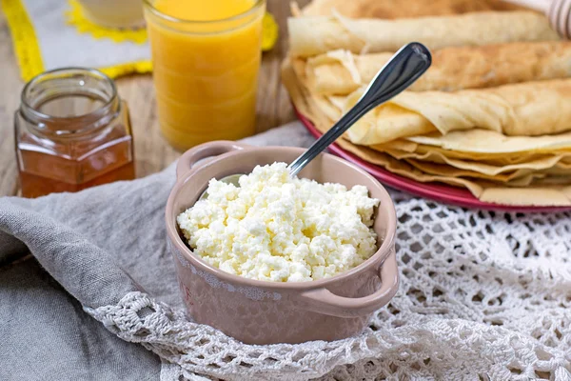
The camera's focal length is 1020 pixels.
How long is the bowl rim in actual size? 107 millimetres
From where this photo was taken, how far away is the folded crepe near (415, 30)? 693 millimetres
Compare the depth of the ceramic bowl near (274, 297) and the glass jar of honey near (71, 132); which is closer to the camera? the ceramic bowl
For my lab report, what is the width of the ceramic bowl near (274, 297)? 111 millimetres
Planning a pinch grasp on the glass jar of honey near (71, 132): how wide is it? 71 millimetres
